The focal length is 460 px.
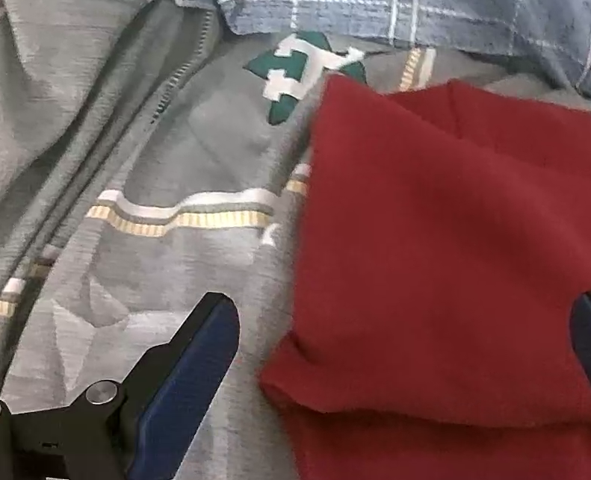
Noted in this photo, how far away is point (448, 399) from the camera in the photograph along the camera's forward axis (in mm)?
141

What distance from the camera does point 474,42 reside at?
26.9cm

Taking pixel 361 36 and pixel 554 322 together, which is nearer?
pixel 554 322

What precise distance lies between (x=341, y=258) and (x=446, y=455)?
3.15 inches

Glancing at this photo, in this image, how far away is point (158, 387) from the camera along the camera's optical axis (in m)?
0.08

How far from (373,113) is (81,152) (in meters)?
0.14

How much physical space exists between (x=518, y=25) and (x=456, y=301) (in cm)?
19.9

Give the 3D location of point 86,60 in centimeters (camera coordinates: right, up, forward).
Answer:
(-11.1, 8.4, 20.6)

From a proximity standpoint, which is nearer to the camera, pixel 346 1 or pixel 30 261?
pixel 30 261

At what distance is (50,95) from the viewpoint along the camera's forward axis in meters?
0.20

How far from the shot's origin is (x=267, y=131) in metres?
0.24

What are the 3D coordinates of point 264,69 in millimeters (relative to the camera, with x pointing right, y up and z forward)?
(-22, 104, 273)

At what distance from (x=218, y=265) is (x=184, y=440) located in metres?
0.11

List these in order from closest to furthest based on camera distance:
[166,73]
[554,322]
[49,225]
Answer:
[554,322] → [49,225] → [166,73]

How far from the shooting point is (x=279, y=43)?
291 mm

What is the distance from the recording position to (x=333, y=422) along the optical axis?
14.6 cm

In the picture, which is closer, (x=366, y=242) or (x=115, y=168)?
(x=366, y=242)

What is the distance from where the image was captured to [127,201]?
213 millimetres

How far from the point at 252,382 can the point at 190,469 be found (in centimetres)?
4.0

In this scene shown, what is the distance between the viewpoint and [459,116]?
217mm

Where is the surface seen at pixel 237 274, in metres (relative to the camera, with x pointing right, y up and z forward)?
(-0.024, -0.014, 0.191)

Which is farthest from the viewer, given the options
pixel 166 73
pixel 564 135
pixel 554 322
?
pixel 166 73

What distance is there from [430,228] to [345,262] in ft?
0.11
